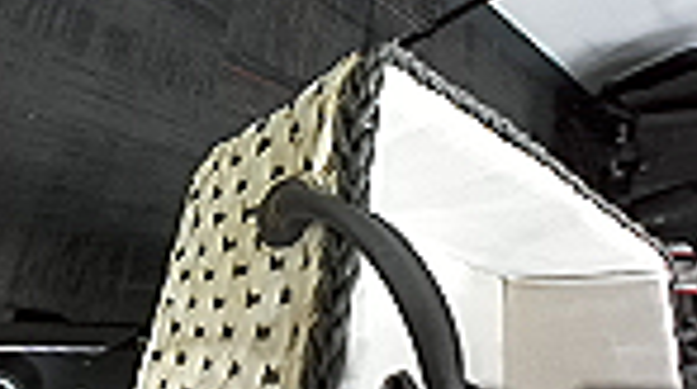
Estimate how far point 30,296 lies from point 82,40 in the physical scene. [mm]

458 mm

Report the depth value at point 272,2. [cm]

106.9 cm

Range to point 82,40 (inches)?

30.4 in

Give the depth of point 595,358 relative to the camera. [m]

0.397 m

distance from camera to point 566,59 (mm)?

1851 mm

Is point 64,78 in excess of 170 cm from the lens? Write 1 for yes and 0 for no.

0

